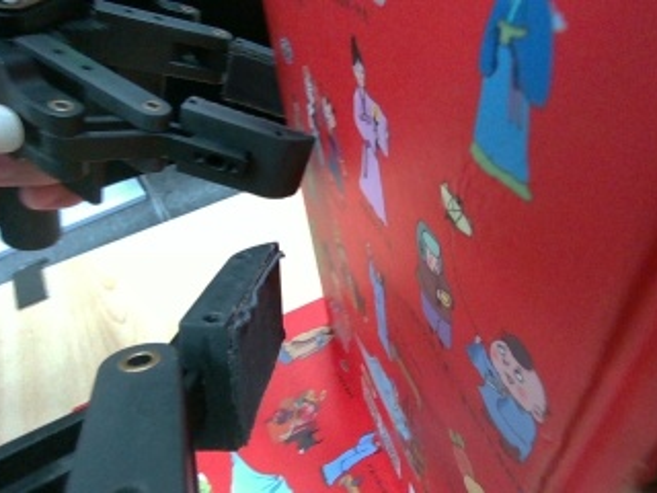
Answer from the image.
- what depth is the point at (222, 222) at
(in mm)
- Around 406mm.
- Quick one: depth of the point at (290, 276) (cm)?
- Around 34.8cm.
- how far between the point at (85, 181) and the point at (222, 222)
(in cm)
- Around 26.4cm.
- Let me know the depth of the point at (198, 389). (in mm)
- Around 72mm.
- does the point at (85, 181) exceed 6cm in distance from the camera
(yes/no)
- Yes.
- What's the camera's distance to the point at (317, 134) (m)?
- Around 0.143m.
